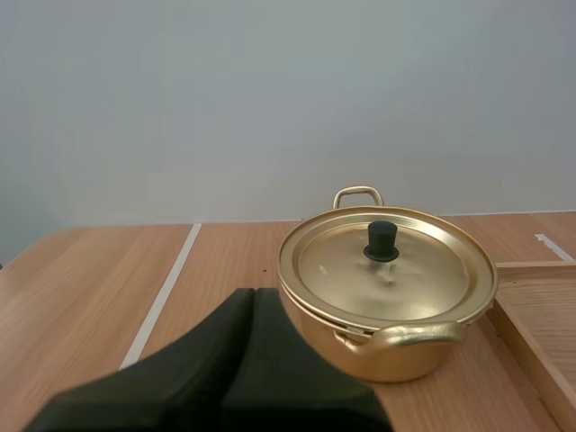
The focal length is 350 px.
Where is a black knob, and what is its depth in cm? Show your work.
Pixel: (381, 249)
Opposite edges: (381, 221), (381, 261)
Apparent span = 261 - 221 = 40 px
True span ≈ 3.1 cm
Depth = focal length * true span / apparent span = 350 * 3.1 / 40 = 27.1 cm
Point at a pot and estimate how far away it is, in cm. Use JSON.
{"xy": [384, 285], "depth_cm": 25.2}
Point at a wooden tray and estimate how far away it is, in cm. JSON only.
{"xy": [533, 314], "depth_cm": 30.8}
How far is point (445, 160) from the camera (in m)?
0.46
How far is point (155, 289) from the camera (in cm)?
37.7
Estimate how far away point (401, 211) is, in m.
0.35
